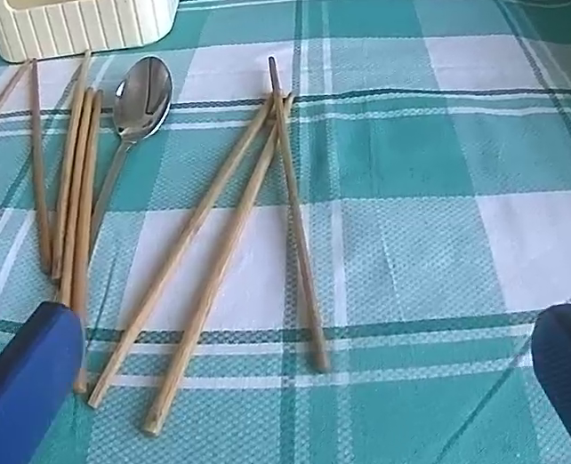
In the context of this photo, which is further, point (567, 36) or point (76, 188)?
point (567, 36)

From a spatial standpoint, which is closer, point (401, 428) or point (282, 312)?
point (401, 428)

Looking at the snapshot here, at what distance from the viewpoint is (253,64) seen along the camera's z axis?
0.385m

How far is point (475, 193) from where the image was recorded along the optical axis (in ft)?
0.932

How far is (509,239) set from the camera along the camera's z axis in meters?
0.262

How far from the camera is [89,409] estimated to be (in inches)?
8.44

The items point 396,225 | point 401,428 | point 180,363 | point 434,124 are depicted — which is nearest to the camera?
point 401,428

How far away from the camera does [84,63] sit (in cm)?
39.4

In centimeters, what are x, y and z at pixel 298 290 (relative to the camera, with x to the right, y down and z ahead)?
(0.6, 2.7, 25.3)

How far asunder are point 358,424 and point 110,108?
0.269 meters

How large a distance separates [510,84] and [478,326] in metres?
0.199

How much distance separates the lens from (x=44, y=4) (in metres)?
0.376

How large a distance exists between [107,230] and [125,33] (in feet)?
0.650

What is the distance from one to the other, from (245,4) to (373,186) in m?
0.251

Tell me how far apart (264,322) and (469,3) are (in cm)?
34.9

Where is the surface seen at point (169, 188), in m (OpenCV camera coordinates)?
(-0.065, -0.024, 0.303)

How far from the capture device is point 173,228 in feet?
0.927

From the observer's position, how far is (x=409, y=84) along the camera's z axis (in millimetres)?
358

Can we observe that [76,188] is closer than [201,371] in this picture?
No

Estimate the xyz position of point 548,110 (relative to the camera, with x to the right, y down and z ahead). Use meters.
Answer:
(0.175, -0.076, 0.328)

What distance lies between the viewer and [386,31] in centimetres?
40.6

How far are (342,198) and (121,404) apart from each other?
0.503ft

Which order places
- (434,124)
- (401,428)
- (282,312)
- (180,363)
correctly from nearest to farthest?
(401,428) < (180,363) < (282,312) < (434,124)
